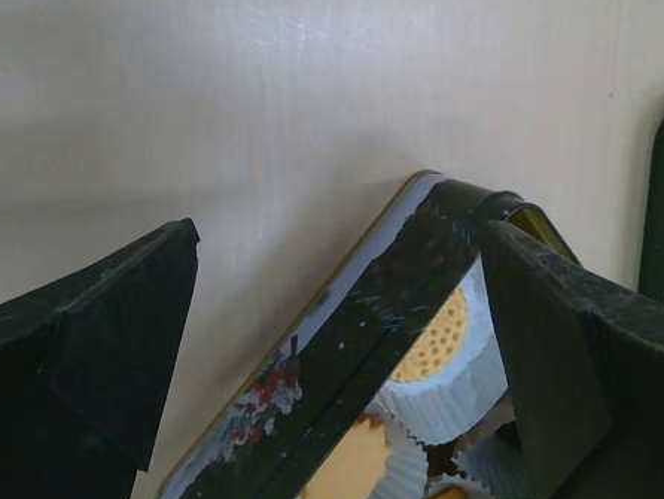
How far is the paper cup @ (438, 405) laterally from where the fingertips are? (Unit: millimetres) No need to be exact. 38 right
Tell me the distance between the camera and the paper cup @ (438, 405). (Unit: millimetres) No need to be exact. 244
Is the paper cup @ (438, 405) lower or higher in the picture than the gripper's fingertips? lower
